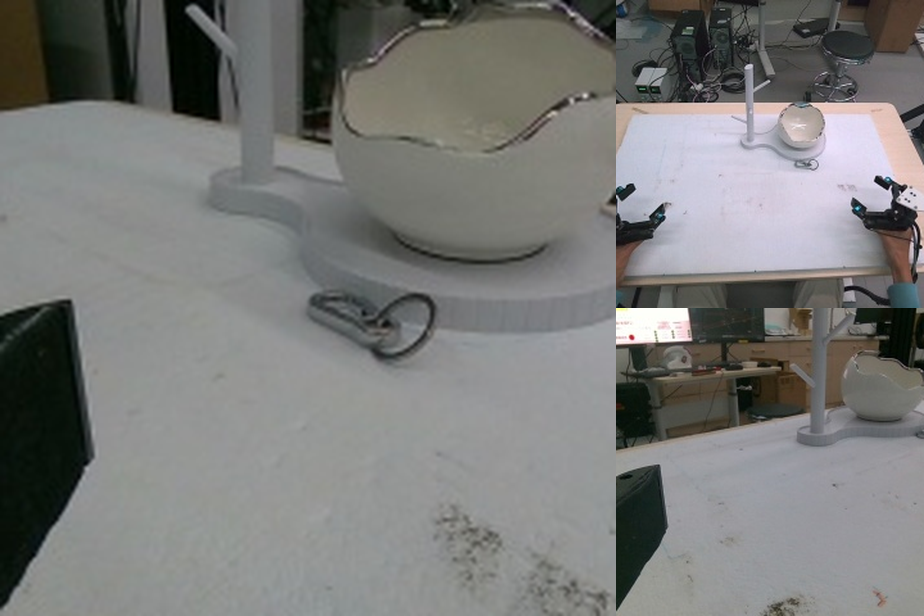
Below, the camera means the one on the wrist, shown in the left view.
Any idea how far the spot at pixel [168, 66] is from the white branched post @ [249, 40]? Don't use digits. Answer: one hundred forty-one centimetres
Any idea how far the spot at pixel [200, 141] is from the spot at pixel [422, 500]? Don't use digits. Answer: forty-five centimetres
Any idea how far the spot at pixel [216, 317] is from the spot at pixel [366, 383]? Don't use digits. Answer: eight centimetres
Any idea how far the spot at pixel [282, 467] is from the spot at pixel [187, 269]? Don't use digits. Answer: sixteen centimetres
Could you estimate how far the white branched post @ [249, 40] is from the camera? Don't use digits. Answer: forty centimetres
Estimate depth: the spot at pixel [187, 269]. Don't use digits. Answer: thirty-five centimetres
what depth is the spot at pixel [282, 467] at
Don't use digits. Answer: twenty-one centimetres
Where along the depth axis is the spot at pixel [422, 500], counting from the camera? Don't use digits. Answer: twenty centimetres
